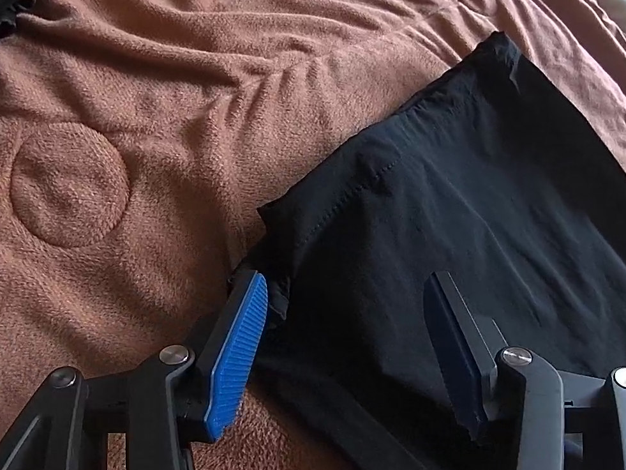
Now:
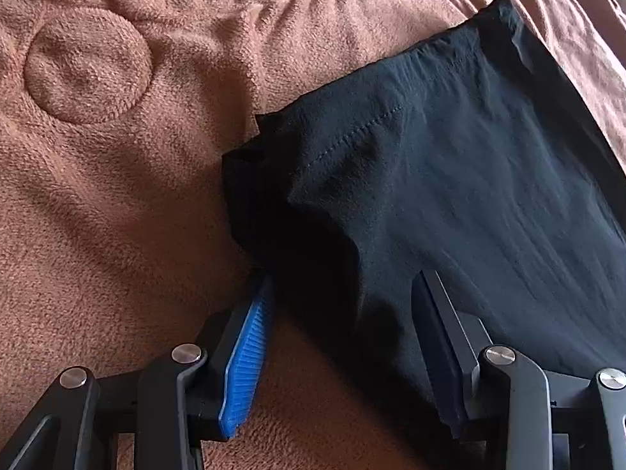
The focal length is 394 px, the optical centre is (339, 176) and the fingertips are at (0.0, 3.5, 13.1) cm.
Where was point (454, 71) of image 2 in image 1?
[453, 119]
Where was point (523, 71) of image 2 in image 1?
[522, 105]
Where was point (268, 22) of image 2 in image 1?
[238, 115]
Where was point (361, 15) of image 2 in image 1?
[334, 87]
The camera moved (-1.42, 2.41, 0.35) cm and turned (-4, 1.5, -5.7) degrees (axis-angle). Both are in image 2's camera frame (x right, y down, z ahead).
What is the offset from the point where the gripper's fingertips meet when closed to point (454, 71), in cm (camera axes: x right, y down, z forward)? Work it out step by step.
Match in image 1: (453, 119)
Lens distortion: too large to triangulate
Depth by eye ≈ 20.1 cm
Right of the camera ≈ 6.2 cm
Down from the camera ≈ -5.7 cm
Offset = (right, down, depth) − fingertips = (6.2, -5.7, 20.1) − (0.0, 3.5, 13.1) = (6.2, -9.2, 7.0) cm
Would closing now pinch that exact spot? no
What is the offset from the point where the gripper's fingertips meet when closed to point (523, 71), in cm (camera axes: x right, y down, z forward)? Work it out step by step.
Match in image 1: (522, 105)
Lens distortion: too large to triangulate
Depth by eye ≈ 22.2 cm
Right of the camera ≈ 11.6 cm
Down from the camera ≈ -6.6 cm
Offset = (right, down, depth) − fingertips = (11.6, -6.6, 22.2) − (0.0, 3.5, 13.1) = (11.6, -10.1, 9.1) cm
Would closing now pinch that exact spot? no
